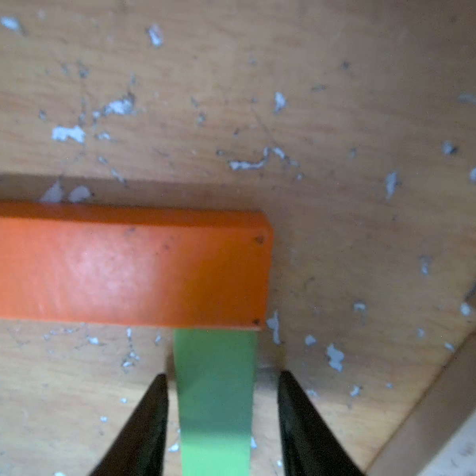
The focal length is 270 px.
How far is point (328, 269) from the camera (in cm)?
8.3
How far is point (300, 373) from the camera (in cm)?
9.6
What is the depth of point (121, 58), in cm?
6.6
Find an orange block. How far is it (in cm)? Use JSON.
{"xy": [79, 263], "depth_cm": 7.0}
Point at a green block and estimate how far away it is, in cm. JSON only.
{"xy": [214, 354], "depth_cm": 8.1}
